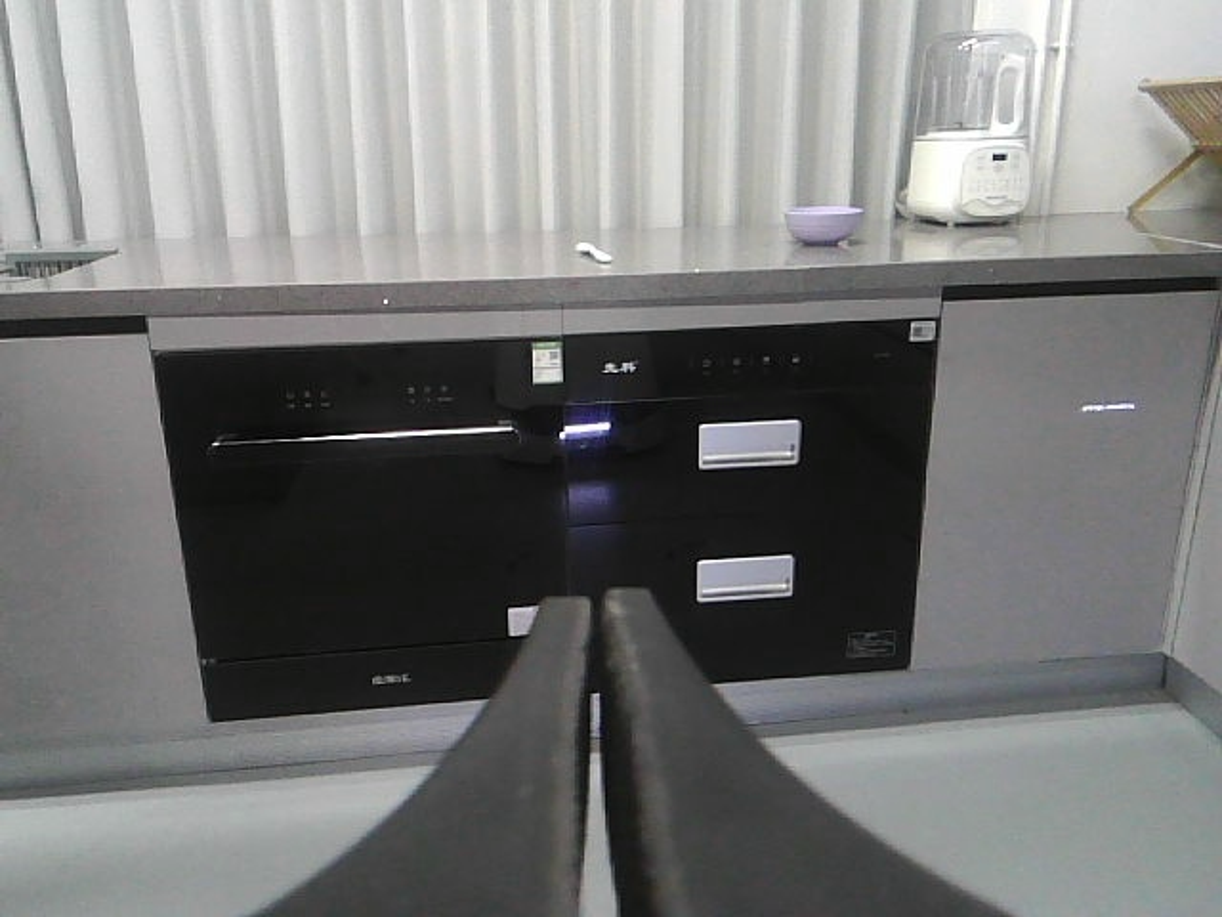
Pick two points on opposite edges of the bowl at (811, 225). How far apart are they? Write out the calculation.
True size ≈ 11.4 cm
Opposite edges: (787, 225), (856, 225)
Size in pixels = 856 - 787 = 69 px
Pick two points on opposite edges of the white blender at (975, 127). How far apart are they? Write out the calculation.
True size ≈ 23.3 cm
Opposite edges: (915, 126), (1028, 129)
Size in pixels = √((1028 - 915)² + (129 - 126)²) = 113 px
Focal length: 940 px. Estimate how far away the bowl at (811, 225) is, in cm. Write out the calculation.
Distance from the camera = focal length · true size / size in pixels = 940 · 11.4 / 69 = 155.3 cm
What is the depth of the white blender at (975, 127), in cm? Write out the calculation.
Distance from the camera = focal length · true size / size in pixels = 940 · 23.3 / 113 = 193.8 cm
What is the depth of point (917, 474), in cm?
155.5
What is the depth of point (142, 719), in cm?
152.1
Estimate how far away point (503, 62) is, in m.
1.909
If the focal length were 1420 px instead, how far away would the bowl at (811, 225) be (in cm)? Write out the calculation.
Distance from the camera = focal length · true size / size in pixels = 1420 · 11.4 / 69 = 234.6 cm
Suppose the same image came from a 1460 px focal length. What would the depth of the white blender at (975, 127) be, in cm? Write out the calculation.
Distance from the camera = focal length · true size / size in pixels = 1460 · 23.3 / 113 = 301.0 cm
